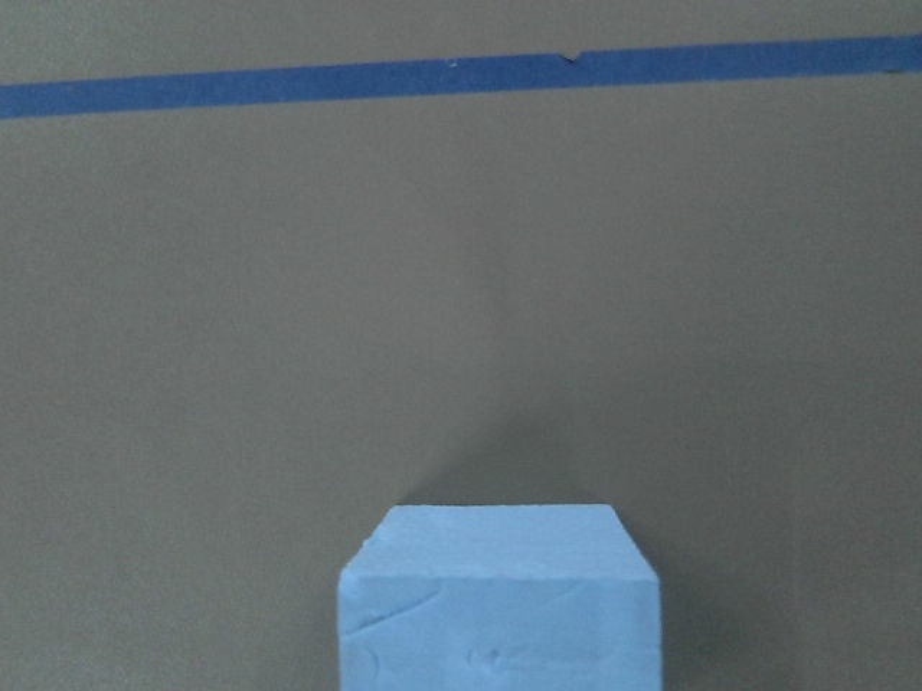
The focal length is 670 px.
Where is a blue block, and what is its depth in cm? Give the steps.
Pixel: (466, 598)
Edges: (339, 598), (659, 598)
Span in the image = 659 − 339 = 320 px
Real span ≈ 5.7 cm
Depth = focal length × real span ÷ span in the image = 670 × 5.7 ÷ 320 = 11.9 cm
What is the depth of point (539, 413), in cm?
18.3
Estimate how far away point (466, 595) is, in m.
0.120
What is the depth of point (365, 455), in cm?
18.7
